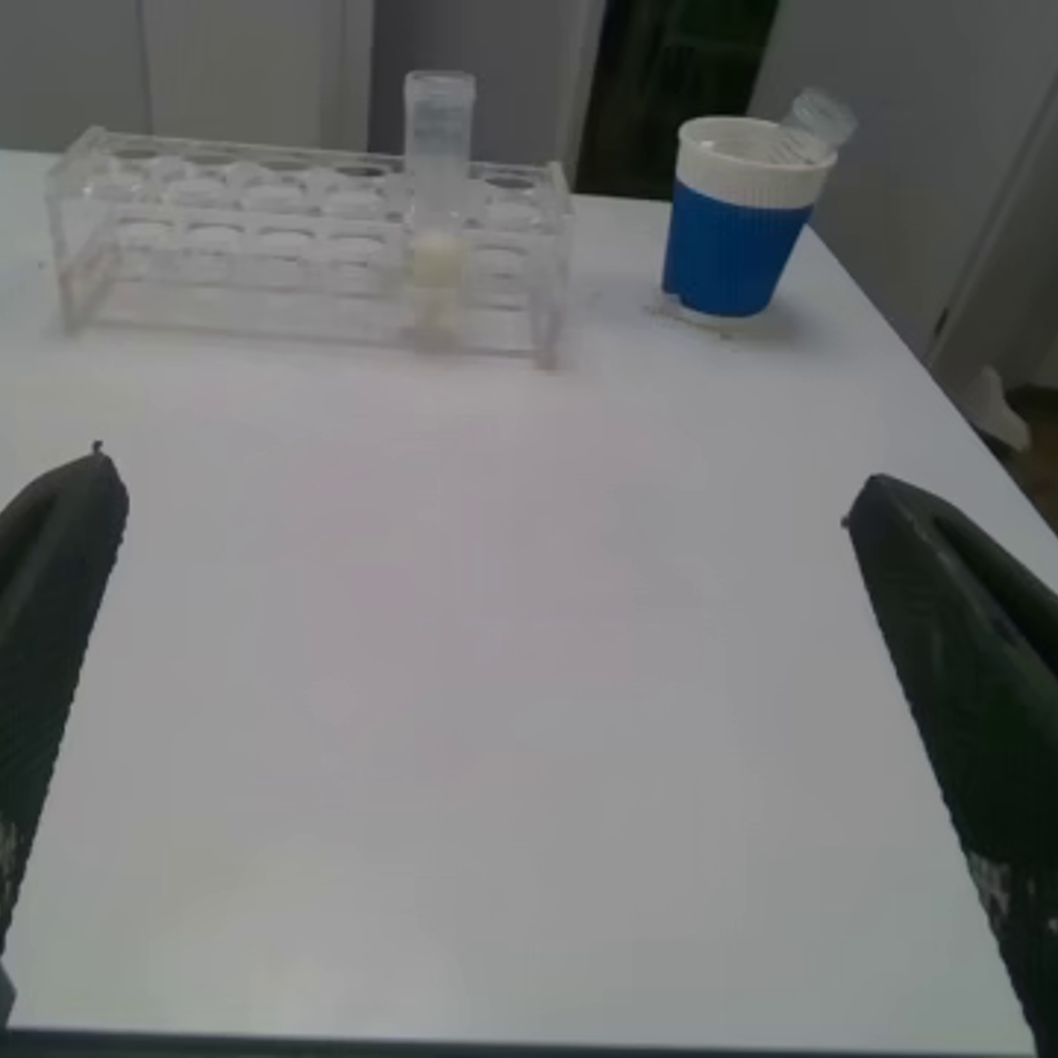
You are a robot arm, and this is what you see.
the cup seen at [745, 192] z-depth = 456 millimeters.
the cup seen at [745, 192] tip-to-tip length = 103 millimeters.
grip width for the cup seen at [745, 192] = 64 millimeters.
